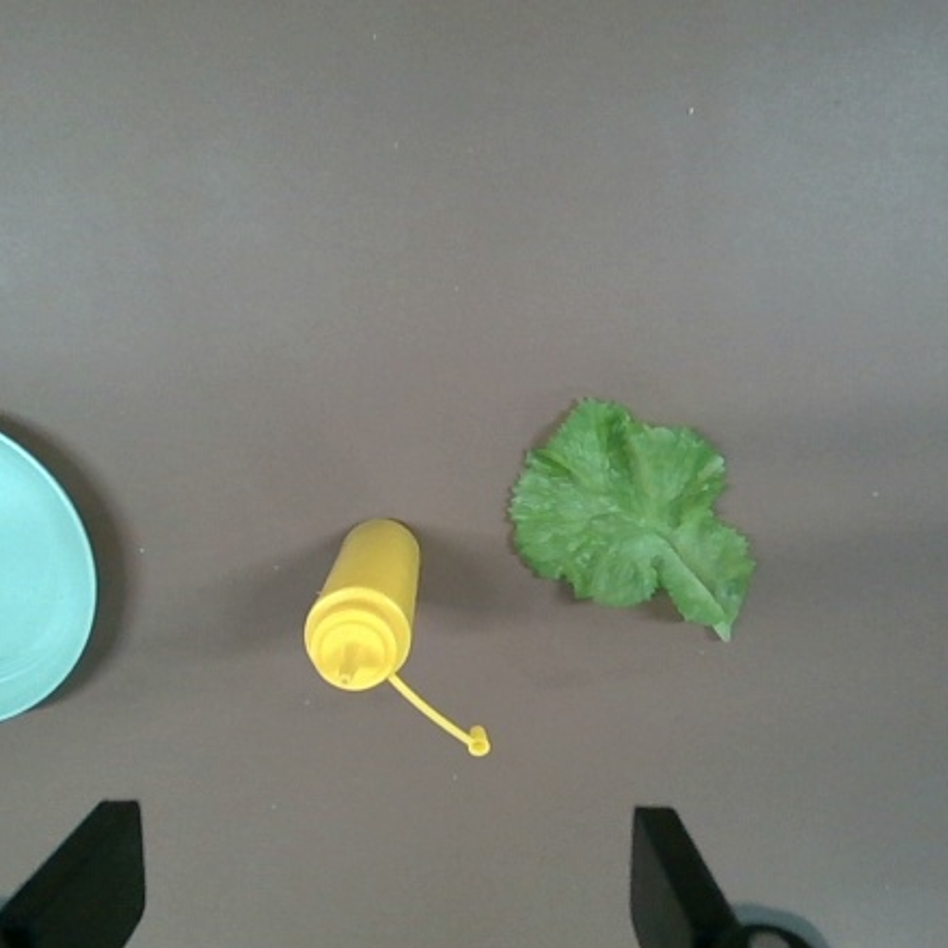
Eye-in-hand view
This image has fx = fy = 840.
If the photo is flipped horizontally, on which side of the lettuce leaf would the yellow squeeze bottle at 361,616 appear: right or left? Right
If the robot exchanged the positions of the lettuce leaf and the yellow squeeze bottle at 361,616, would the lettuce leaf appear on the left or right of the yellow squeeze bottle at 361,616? Left
